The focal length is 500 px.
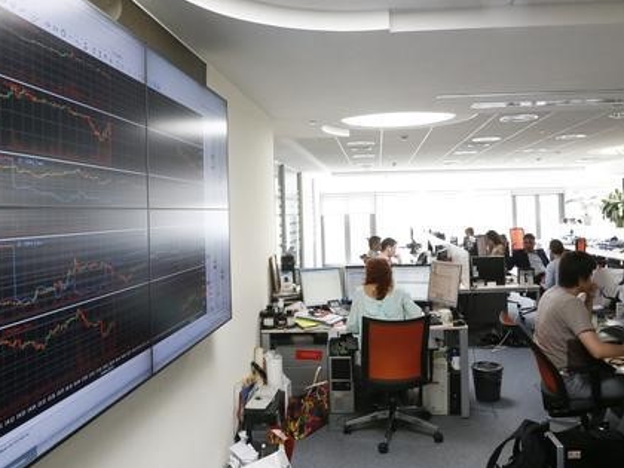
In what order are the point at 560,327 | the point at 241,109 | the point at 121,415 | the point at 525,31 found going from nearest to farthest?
1. the point at 121,415
2. the point at 525,31
3. the point at 560,327
4. the point at 241,109

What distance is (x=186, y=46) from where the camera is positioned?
2.65 meters

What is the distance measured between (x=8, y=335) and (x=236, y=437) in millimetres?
2456

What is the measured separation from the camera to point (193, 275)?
7.77ft

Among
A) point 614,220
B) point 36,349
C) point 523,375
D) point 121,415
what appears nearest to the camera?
point 36,349

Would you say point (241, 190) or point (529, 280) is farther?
point (529, 280)

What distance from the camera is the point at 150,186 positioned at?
1.89 meters

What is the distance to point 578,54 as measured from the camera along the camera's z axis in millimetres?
2944

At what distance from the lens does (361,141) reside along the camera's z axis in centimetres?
731

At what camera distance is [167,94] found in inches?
80.3

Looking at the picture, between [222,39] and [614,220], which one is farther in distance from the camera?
[614,220]

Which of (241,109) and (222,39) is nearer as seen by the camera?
(222,39)

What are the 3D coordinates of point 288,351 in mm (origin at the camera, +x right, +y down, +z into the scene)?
(-189, 993, 4416)

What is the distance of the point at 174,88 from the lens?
2115 mm

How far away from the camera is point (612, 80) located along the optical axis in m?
3.66

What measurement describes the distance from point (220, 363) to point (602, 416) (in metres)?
2.47

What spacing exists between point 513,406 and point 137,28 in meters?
4.13

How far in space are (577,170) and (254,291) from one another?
12121mm

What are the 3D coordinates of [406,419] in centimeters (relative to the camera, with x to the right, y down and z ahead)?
(73, 140, 391)

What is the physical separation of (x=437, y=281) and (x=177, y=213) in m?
3.24

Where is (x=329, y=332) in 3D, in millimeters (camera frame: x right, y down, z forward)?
(152, 804, 4260)

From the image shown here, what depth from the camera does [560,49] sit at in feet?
9.35

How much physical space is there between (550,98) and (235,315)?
328 centimetres
